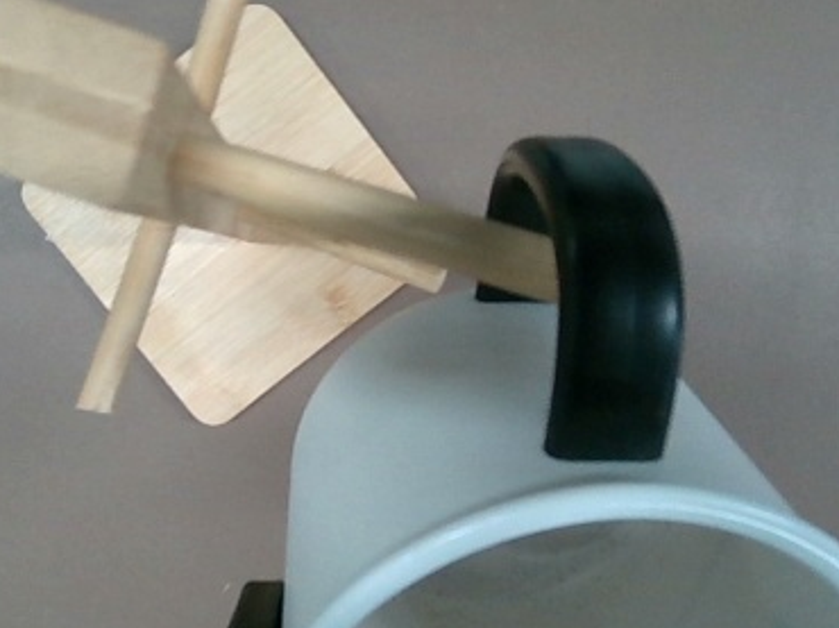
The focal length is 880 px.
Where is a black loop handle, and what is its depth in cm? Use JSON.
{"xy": [577, 191], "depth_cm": 11.6}
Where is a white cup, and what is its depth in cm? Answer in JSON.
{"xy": [651, 604], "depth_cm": 18.6}
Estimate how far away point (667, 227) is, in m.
0.113
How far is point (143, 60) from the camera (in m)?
0.121
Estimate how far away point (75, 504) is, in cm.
46.4
